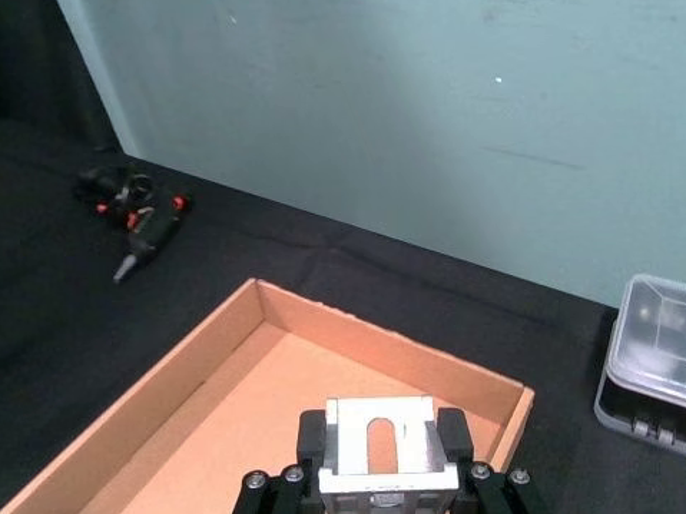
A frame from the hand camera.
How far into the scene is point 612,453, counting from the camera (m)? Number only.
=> 0.325
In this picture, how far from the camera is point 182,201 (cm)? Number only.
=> 53.0
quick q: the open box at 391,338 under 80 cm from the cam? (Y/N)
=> Y
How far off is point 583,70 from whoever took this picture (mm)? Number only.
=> 574
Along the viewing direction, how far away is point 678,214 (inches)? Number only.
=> 23.9
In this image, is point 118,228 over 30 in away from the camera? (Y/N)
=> N
